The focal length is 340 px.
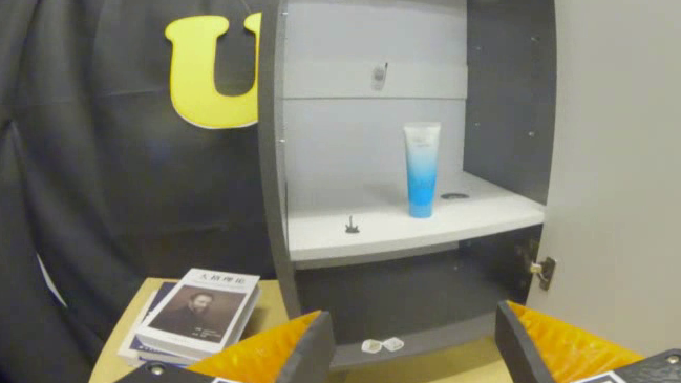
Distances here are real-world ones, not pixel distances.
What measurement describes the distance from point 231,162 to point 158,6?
0.542 metres

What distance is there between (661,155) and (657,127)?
33 mm

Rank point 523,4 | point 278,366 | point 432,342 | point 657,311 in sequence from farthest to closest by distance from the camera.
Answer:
point 432,342 > point 523,4 > point 657,311 > point 278,366

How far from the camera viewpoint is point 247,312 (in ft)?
2.128

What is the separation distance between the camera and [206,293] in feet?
2.173

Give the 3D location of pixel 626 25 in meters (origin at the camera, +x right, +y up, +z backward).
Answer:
(0.292, 0.192, -0.212)

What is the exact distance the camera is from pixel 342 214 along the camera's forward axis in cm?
46.6

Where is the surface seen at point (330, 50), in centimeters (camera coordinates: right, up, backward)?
(-2.9, 29.4, -57.8)

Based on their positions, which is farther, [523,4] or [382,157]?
[382,157]

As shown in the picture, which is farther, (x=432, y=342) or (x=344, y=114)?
(x=344, y=114)

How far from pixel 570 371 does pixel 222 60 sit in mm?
922

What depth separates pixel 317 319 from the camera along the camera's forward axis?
0.149 metres

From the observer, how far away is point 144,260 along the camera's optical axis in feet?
2.801

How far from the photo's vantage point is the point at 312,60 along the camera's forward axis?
22.76 inches

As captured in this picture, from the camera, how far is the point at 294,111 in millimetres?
602

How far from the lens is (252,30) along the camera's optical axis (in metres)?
0.778

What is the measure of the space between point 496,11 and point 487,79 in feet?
0.487
